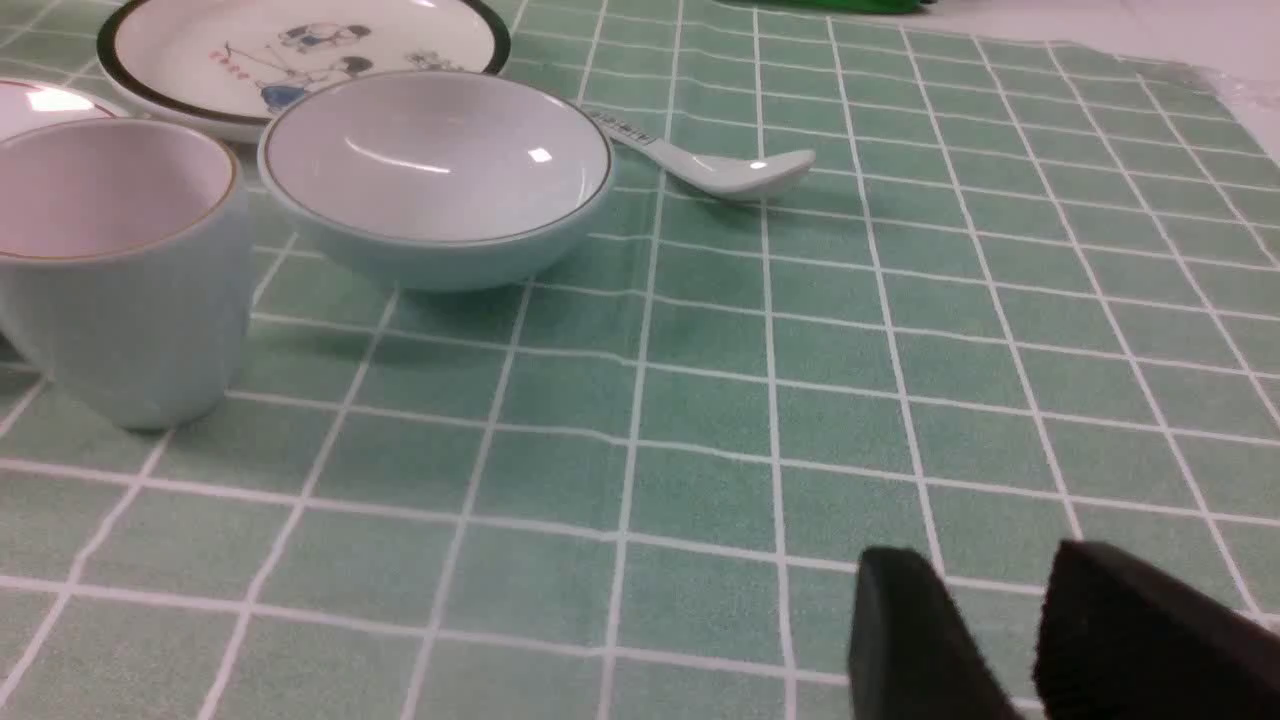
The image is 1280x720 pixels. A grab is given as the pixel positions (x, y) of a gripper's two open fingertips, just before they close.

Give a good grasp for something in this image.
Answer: [[220, 210], [385, 210]]

